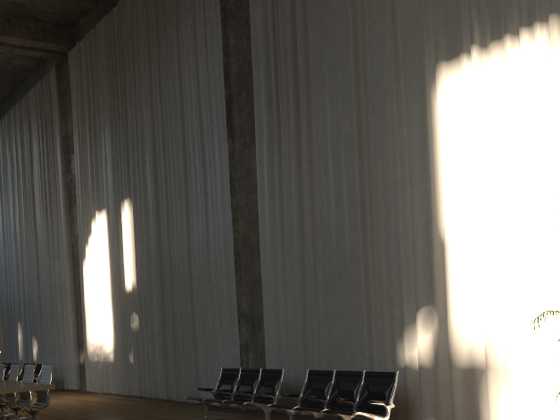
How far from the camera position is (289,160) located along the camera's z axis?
1230 cm

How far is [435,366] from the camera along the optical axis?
9357 millimetres

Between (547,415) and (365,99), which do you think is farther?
(365,99)

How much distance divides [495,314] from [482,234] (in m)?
0.91

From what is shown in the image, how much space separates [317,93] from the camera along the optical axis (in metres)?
11.8

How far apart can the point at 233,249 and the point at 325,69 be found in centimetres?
368

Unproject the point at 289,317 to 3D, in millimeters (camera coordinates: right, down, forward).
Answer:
(145, 1671, 12118)

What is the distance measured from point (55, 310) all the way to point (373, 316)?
13.5 meters

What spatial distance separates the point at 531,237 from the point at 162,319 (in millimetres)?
9250

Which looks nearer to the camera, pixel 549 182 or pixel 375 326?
pixel 549 182

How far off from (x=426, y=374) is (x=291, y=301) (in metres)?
3.06

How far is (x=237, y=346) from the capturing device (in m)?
13.4

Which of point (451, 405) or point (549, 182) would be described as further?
point (451, 405)

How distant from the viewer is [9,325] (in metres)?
25.7

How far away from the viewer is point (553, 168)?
8246 mm

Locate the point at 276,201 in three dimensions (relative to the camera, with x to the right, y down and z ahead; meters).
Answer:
(-0.05, -0.11, 12.40)

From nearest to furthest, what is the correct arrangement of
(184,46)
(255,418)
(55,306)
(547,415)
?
(547,415) < (255,418) < (184,46) < (55,306)

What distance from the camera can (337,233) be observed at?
11146 mm

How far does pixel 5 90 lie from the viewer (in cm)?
2573

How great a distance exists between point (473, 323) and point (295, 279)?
3.70 m

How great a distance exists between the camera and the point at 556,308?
26.3 ft

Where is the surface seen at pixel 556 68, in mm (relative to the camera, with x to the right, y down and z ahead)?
(2808, -1414, 8249)

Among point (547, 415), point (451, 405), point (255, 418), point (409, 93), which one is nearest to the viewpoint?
point (547, 415)
